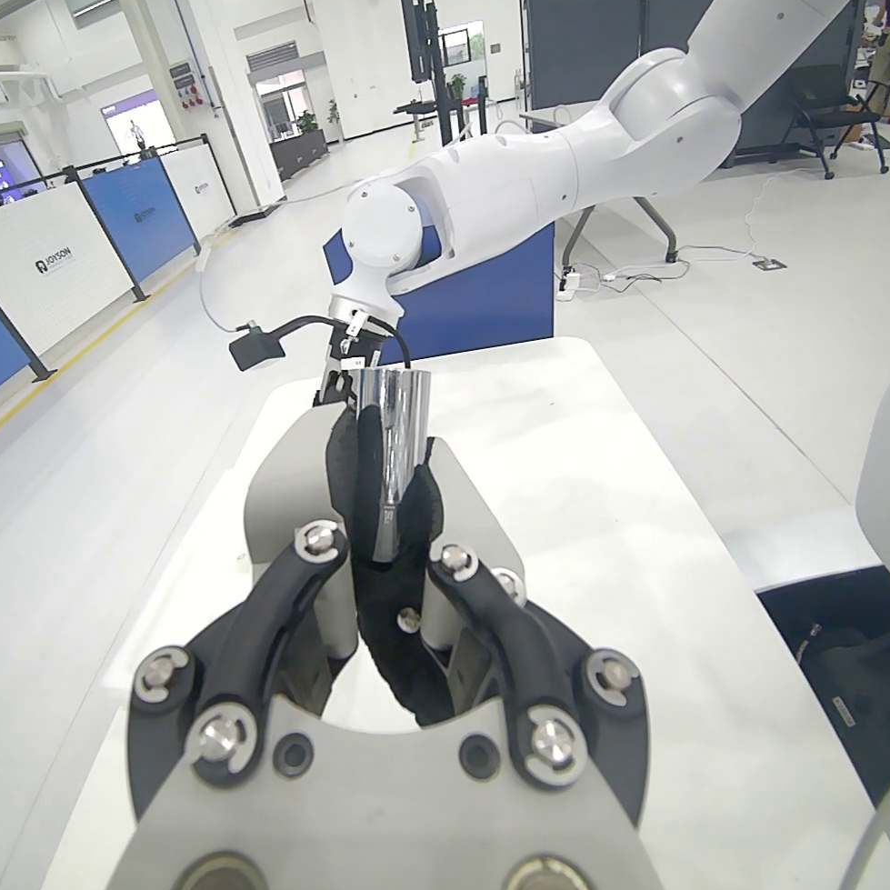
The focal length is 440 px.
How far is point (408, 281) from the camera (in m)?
0.438
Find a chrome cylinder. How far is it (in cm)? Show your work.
Position in the image: (391, 396)
Endpoints: (358, 463), (416, 467)
Size in pixels = √((416 − 358)² + (467 − 463)²) = 58 px
Actual size ≈ 1.6 cm
Depth = focal length × actual size / size in pixels = 440 × 1.6 / 58 = 12.1 cm
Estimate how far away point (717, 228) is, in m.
2.542
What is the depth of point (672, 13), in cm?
286.8
